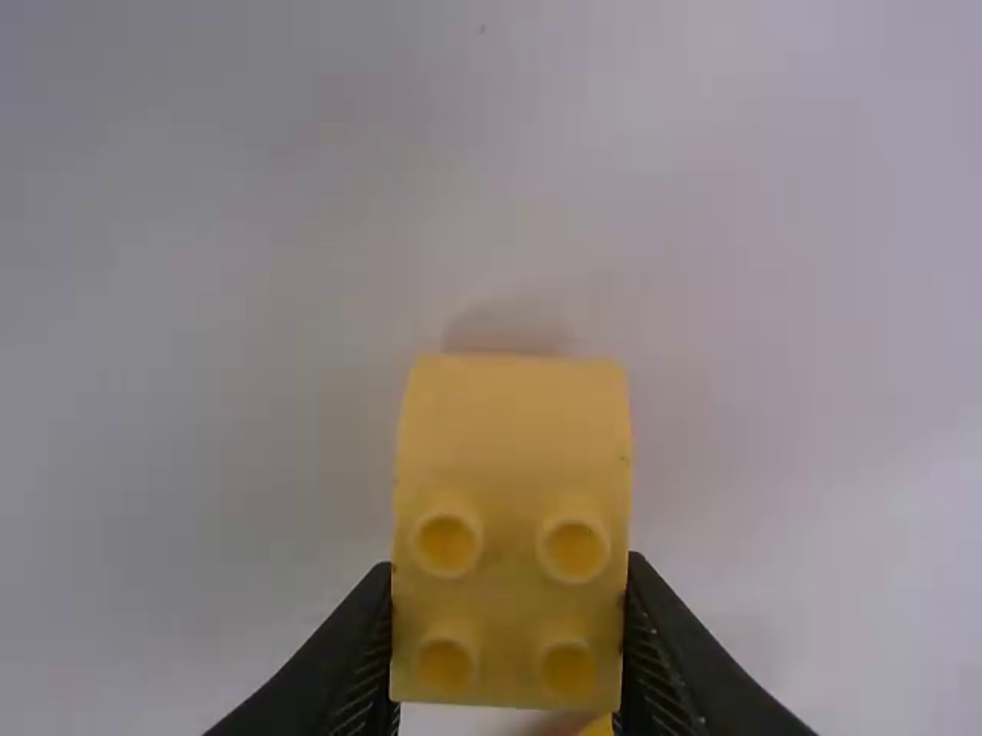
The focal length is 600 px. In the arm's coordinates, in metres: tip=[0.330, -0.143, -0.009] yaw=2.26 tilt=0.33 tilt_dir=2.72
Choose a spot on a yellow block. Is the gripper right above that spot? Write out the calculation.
Yellow block: at (513, 445)
Where the gripper would land: (507, 590)
Offset right in the picture ≈ -0.001 m
Offset up in the picture ≈ 0.028 m
Picture right, in the arm's axes = (cos(yaw), sin(yaw)) = (cos(2.26), sin(2.26)) = (-0.636, 0.772)
Picture up, in the arm's axes = (-sin(yaw), cos(yaw)) = (-0.772, -0.636)
Move = offset right × picture right + offset up × picture up = -0.001 × (-0.636, 0.772) + 0.028 × (-0.772, -0.636) = (-0.021, -0.019) m
Target = tip + move = (0.330, -0.143) + (-0.021, -0.019) = (0.309, -0.162) m
Distance to move = √((-0.021)² + (-0.019)²) = 0.028 m
Lined up (within 0.02 m)? 0.028 ≥ 0.02, so no
